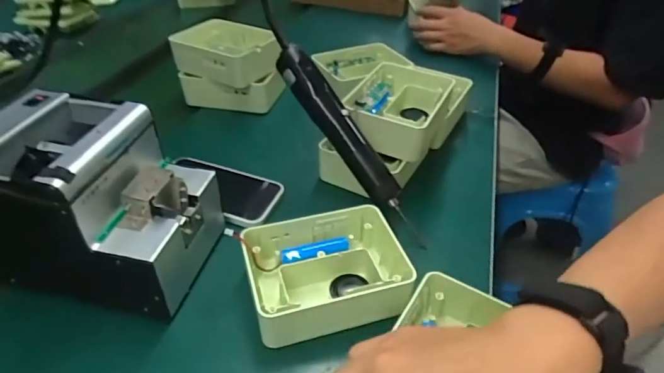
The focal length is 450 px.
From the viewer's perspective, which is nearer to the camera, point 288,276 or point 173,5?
point 288,276

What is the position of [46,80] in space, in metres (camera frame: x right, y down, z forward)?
(-0.621, -0.229, 0.984)

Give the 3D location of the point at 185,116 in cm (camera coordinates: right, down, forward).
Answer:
(-22.8, -10.9, 70.5)

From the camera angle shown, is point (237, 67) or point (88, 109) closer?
point (88, 109)

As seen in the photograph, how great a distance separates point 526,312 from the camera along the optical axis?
273 mm

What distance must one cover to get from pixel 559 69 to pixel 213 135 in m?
0.59

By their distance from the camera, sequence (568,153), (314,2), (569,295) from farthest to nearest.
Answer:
(314,2) → (568,153) → (569,295)

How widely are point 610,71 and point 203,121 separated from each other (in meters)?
0.67

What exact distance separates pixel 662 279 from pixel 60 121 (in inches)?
19.81

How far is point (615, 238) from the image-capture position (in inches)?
13.23

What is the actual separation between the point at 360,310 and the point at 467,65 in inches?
25.56

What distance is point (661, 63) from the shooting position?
2.397 feet

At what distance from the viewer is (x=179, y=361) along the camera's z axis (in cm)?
37.8

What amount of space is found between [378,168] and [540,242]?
124.3 cm

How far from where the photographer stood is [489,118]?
700 mm

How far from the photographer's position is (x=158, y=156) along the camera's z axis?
445mm

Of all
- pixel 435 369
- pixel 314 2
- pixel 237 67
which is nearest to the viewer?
pixel 435 369

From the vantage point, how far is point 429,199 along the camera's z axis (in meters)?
0.59

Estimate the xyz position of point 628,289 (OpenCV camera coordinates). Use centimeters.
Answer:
(19.8, 6.9, 30.2)

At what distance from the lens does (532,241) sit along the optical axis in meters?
1.51

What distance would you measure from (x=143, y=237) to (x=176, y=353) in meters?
0.10

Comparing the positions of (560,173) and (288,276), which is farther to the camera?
(560,173)

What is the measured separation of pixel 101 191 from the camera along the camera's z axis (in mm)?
369
